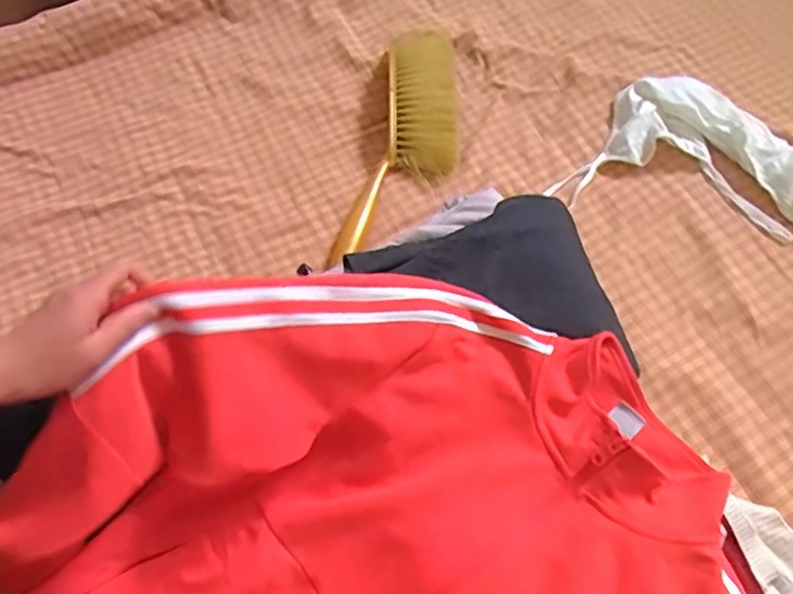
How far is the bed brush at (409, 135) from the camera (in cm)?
75.4
